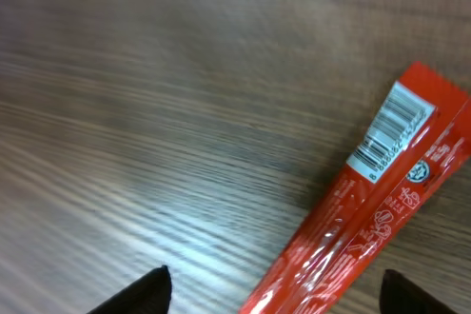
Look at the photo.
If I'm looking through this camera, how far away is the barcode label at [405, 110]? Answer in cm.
Approx. 10.6 centimeters
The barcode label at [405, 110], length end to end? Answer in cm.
Approx. 3.3 centimeters
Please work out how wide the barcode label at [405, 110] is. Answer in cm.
Approx. 1.5 centimeters
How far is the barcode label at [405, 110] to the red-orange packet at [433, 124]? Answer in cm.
Approx. 1.0 centimeters
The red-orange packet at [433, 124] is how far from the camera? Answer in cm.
Approx. 10.4 centimeters
